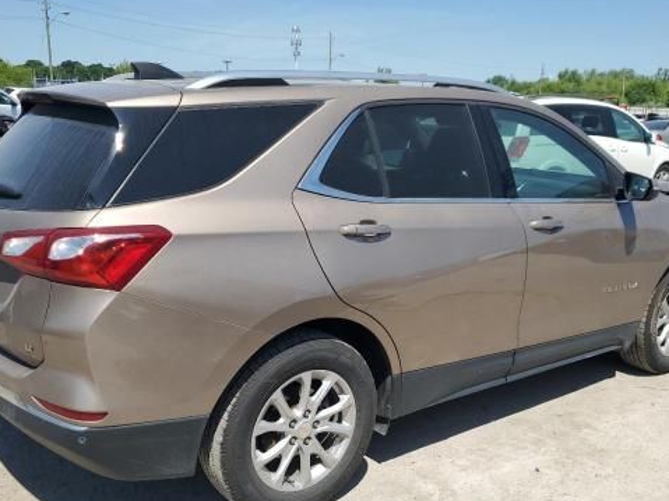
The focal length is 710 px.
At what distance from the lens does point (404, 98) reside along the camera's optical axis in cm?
334

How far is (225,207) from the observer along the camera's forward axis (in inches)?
103

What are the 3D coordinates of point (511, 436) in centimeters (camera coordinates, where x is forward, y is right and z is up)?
(377, 95, -99)

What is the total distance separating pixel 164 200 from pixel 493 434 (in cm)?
225

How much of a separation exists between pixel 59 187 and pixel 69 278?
38 cm

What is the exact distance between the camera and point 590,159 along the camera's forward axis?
408 centimetres

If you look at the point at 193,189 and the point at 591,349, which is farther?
the point at 591,349

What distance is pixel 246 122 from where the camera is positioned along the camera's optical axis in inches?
110

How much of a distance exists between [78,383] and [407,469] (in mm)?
1671

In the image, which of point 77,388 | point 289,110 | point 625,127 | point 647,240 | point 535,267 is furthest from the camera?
point 625,127

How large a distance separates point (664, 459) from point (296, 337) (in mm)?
2085

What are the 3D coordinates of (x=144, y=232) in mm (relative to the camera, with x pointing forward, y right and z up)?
(2418, -642, 61)

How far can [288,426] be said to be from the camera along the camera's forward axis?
2850 millimetres

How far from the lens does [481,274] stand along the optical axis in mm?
3346

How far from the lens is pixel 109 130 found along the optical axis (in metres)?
2.60

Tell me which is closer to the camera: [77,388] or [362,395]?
[77,388]

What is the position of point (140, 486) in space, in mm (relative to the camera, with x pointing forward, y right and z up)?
(3213, -880, -1070)

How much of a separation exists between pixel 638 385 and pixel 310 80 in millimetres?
2919

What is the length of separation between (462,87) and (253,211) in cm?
159

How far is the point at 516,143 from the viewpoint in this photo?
3916mm

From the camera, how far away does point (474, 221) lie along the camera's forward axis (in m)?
3.35

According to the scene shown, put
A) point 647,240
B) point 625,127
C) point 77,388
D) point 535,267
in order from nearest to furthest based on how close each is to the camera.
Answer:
point 77,388 → point 535,267 → point 647,240 → point 625,127

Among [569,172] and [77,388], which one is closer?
[77,388]
